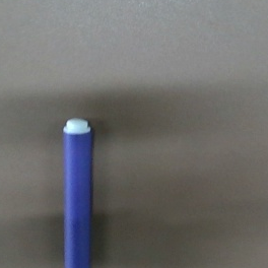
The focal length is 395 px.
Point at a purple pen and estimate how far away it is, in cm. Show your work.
Location: (77, 225)
Edge pixels: (64, 225), (90, 225)
Span in the image = 90 - 64 = 26 px
Actual span: about 1.6 cm
Depth = focal length * actual span / span in the image = 395 * 1.6 / 26 = 24.3 cm
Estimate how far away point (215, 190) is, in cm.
23.3
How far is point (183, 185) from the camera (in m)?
0.232
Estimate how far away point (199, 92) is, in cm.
22.0
